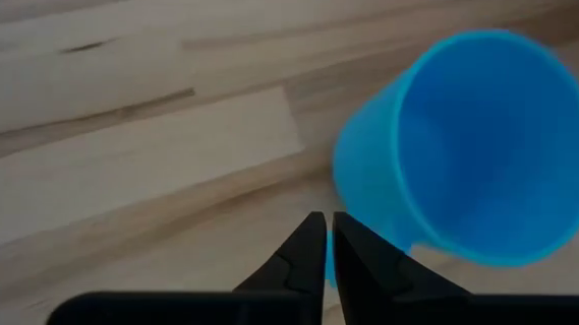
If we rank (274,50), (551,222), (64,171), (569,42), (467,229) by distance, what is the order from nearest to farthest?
(551,222) < (467,229) < (64,171) < (274,50) < (569,42)

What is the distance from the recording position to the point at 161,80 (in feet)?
0.639

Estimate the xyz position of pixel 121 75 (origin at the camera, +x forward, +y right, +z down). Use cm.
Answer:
(19.1, -9.6, -4.9)

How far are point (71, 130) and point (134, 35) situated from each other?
0.213ft

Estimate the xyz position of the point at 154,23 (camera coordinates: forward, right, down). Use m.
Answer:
(0.197, -0.079, -0.082)

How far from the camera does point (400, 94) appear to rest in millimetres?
120

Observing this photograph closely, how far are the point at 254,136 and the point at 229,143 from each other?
0.016m

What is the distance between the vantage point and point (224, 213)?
0.633 feet

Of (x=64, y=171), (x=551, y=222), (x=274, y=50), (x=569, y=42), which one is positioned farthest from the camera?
(x=569, y=42)

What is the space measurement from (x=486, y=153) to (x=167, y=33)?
194 millimetres

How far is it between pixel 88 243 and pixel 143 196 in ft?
0.124

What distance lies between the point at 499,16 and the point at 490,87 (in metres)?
0.126

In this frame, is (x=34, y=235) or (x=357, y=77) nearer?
(x=34, y=235)

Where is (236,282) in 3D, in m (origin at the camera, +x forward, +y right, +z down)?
(0.190, -0.031, 0.070)

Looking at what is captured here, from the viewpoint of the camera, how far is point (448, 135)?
0.635 ft

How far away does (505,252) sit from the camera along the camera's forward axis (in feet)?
0.407

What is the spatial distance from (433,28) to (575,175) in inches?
5.50

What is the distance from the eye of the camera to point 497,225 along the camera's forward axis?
14.6 centimetres

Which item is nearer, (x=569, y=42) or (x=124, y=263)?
(x=124, y=263)

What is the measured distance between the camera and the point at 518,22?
23.9 cm

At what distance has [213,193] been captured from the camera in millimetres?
193

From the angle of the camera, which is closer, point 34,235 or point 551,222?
point 551,222

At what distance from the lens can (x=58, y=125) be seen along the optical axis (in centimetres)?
18.3
